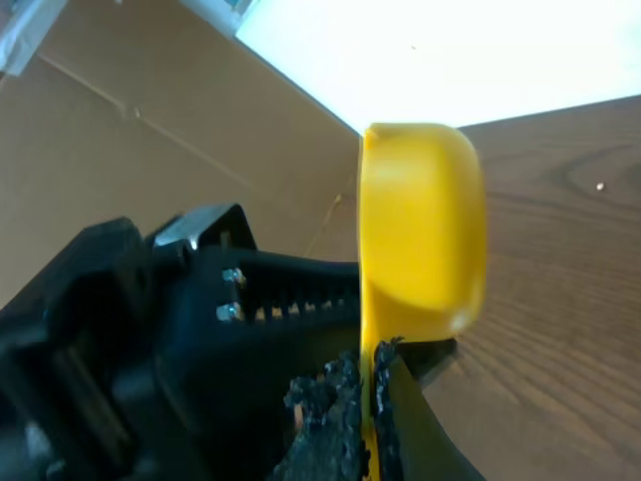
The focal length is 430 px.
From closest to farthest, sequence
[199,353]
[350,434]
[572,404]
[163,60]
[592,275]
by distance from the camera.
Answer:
[350,434]
[199,353]
[572,404]
[592,275]
[163,60]

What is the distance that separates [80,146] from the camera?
2.469 ft

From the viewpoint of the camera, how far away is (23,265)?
74.5 cm

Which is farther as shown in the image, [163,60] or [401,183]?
[163,60]

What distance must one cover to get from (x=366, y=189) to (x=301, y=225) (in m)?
0.807

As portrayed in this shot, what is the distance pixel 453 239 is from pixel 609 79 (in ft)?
1.555

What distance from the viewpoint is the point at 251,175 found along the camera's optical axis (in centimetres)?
85.8

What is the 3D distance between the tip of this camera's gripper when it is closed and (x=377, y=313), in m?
0.019

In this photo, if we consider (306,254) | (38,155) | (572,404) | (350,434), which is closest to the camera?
(350,434)

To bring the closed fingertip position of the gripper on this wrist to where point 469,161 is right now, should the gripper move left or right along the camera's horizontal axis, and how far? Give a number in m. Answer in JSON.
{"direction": "right", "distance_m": 0.029}

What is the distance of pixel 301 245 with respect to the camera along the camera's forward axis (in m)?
0.912

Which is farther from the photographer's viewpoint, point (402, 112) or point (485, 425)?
point (402, 112)

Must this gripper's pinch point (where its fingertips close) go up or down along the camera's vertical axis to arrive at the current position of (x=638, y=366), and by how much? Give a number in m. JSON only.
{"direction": "down", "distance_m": 0.064}

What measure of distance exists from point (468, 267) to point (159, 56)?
819 millimetres

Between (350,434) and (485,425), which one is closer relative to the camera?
(350,434)

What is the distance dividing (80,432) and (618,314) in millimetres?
393

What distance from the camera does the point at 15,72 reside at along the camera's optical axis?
71.5cm

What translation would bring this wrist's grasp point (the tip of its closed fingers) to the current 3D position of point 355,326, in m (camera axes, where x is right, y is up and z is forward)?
(0.002, 0.011, 0.021)

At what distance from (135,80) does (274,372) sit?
790mm

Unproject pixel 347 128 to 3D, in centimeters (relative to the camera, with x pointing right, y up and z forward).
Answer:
(6.0, 23.7, 92.0)

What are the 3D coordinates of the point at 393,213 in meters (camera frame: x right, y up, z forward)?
(0.017, 0.006, 0.100)

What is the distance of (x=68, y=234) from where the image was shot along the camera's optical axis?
0.763 metres

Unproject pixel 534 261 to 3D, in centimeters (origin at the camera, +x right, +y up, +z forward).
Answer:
(22.8, -2.2, 44.4)

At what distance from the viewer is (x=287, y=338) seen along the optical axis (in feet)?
0.357

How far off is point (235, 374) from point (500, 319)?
1.324 feet

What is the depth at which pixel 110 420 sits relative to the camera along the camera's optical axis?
10.5 centimetres

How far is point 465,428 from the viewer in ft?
1.364
